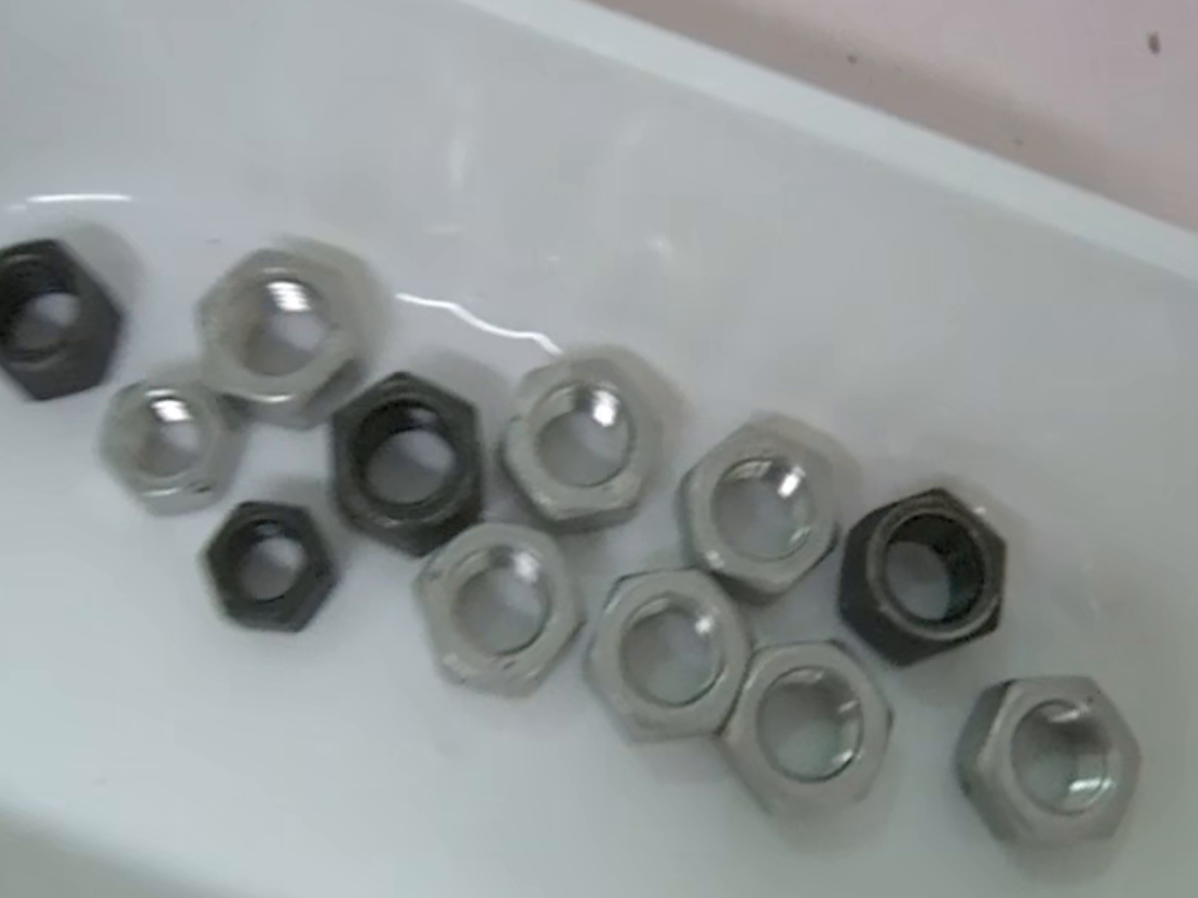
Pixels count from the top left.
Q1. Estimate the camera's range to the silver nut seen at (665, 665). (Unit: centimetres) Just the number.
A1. 18.8

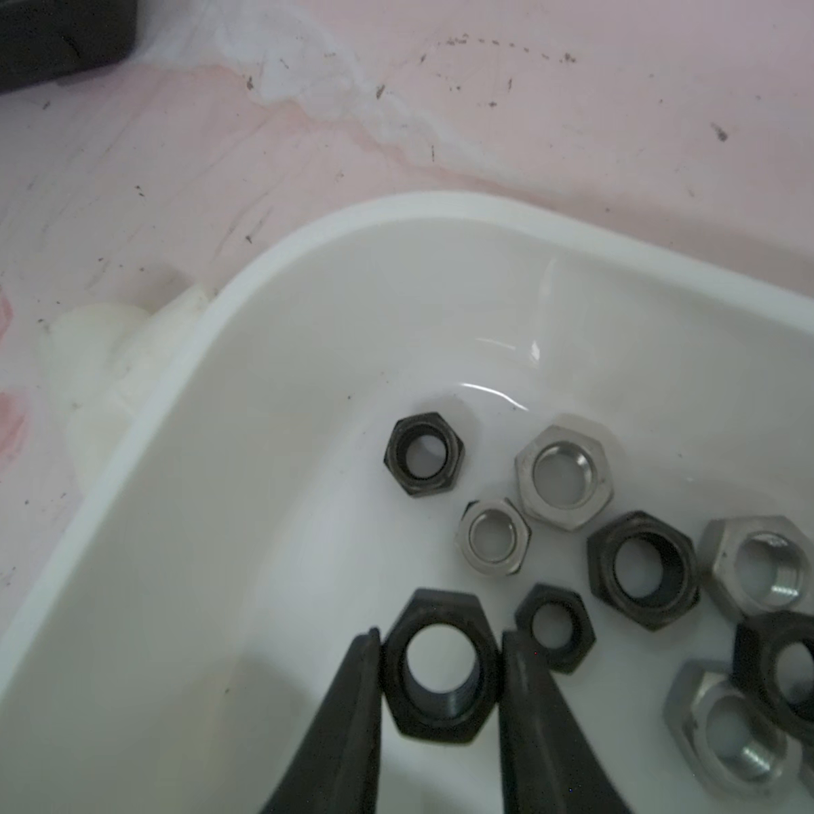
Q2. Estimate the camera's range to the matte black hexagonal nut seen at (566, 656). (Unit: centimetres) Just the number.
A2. 11.4

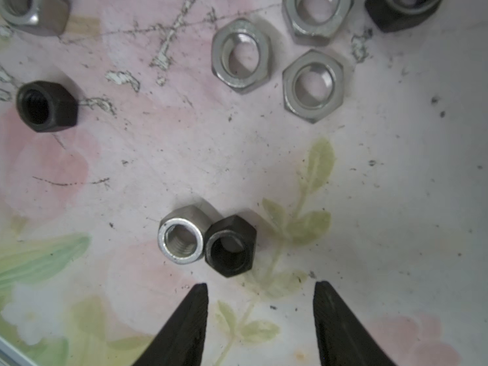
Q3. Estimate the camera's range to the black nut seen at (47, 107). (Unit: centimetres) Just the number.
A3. 10.7

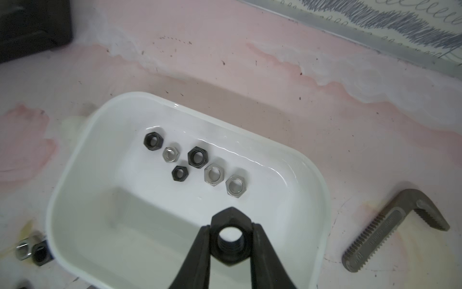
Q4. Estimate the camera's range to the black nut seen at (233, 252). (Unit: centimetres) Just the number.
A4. 8.8

